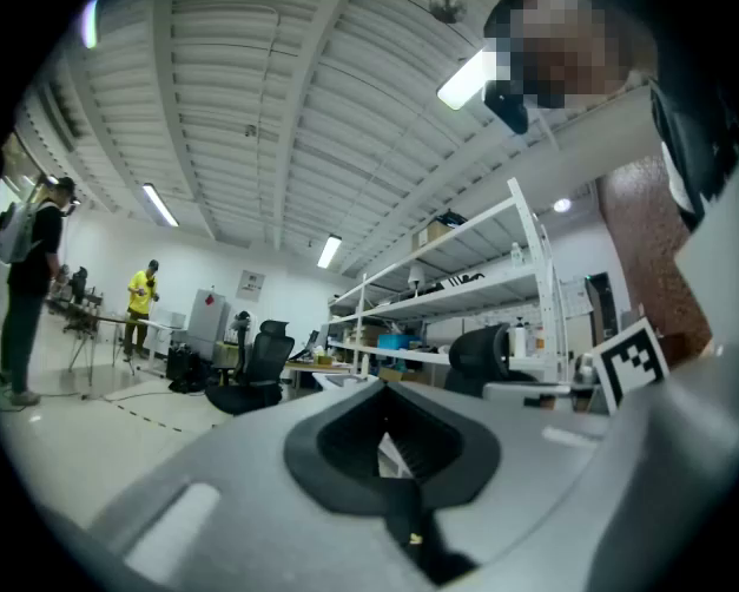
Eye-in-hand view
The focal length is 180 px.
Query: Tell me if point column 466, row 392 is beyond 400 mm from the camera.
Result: Yes
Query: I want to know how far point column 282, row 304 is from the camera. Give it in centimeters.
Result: Around 330 cm
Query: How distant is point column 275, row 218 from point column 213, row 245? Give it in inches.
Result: Around 69 in
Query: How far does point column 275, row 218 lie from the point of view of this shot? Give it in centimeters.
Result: Around 240 cm
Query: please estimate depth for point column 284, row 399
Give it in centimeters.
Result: Around 234 cm
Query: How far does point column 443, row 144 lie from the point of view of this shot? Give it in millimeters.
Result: Around 1251 mm
